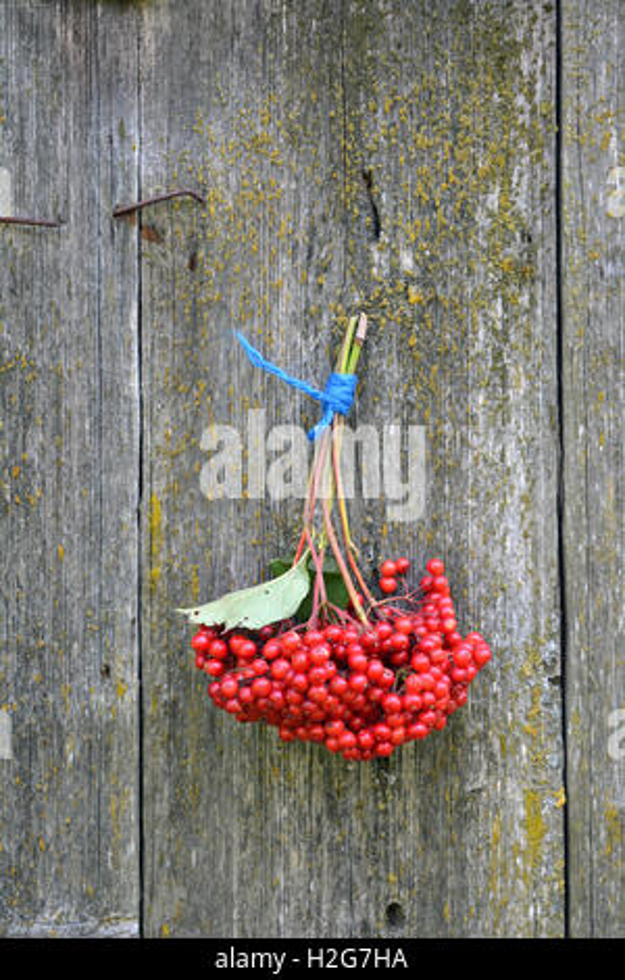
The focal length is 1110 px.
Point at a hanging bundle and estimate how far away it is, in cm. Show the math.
Location: (336, 620)
Endpoints: (348, 324), (357, 757)
Apparent size = √((357 − 348)² + (757 − 324)²) = 433 px
True size ≈ 20.6 cm
Depth = focal length × true size / apparent size = 1110 × 20.6 / 433 = 52.8 cm
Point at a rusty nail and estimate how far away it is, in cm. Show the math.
Location: (155, 201)
Endpoints: (113, 211), (198, 194)
Apparent size = √((198 − 113)² + (211 − 194)²) = 87 px
True size ≈ 4.5 cm
Depth = focal length × true size / apparent size = 1110 × 4.5 / 87 = 57.4 cm
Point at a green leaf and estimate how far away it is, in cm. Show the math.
Location: (257, 601)
Endpoints: (192, 622), (309, 584)
Apparent size = √((309 − 192)² + (622 − 584)²) = 123 px
True size ≈ 5.9 cm
Depth = focal length × true size / apparent size = 1110 × 5.9 / 123 = 53.2 cm
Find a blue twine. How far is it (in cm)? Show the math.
Location: (328, 397)
Endpoints: (236, 334), (348, 409)
Apparent size = √((348 − 236)² + (409 − 334)²) = 135 px
True size ≈ 6.9 cm
Depth = focal length × true size / apparent size = 1110 × 6.9 / 135 = 56.7 cm
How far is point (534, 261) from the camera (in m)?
0.59
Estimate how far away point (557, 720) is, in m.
0.59
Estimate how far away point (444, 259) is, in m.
0.59
